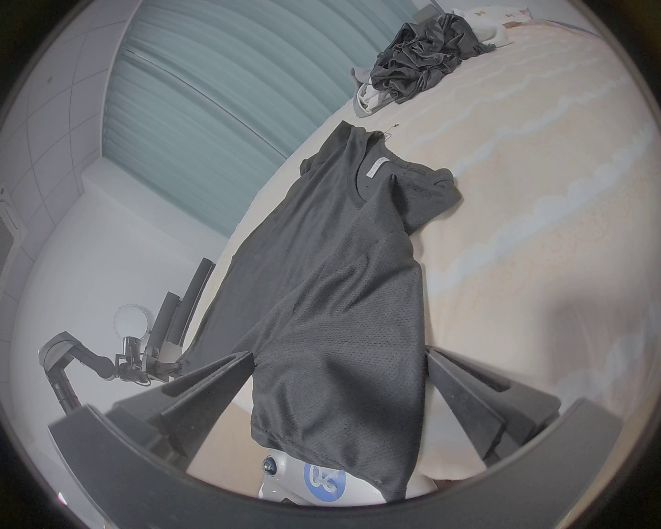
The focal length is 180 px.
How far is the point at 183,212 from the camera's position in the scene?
6.587ft

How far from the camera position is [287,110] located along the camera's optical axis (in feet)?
3.882

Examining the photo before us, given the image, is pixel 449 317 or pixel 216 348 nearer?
pixel 449 317

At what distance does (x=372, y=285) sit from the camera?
11.3 centimetres

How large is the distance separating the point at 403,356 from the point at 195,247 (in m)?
2.776

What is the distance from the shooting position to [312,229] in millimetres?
228

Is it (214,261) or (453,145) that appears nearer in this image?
(453,145)

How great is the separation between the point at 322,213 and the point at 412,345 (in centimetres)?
19.5

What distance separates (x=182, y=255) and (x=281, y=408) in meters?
2.706

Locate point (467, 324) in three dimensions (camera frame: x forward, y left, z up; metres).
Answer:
(0.069, -0.064, -0.028)

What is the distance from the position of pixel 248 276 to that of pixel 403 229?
31.1 cm

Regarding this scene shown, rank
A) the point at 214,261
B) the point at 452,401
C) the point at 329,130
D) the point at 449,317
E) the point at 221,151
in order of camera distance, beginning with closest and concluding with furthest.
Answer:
the point at 452,401
the point at 449,317
the point at 329,130
the point at 221,151
the point at 214,261

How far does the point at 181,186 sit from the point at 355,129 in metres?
2.488

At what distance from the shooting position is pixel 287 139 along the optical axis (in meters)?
1.386

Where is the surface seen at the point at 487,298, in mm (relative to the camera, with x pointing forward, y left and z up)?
(67, -74, -16)

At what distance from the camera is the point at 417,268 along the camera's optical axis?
10.2 centimetres

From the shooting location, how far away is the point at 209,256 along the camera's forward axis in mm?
2215

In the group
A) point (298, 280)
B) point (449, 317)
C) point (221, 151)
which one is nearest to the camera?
point (449, 317)

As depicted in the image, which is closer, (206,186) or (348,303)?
(348,303)

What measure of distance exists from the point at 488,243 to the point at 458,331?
50 mm

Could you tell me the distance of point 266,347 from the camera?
157 mm

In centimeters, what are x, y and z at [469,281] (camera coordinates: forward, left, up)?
(7.7, -7.1, -0.9)

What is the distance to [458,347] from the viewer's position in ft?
0.221
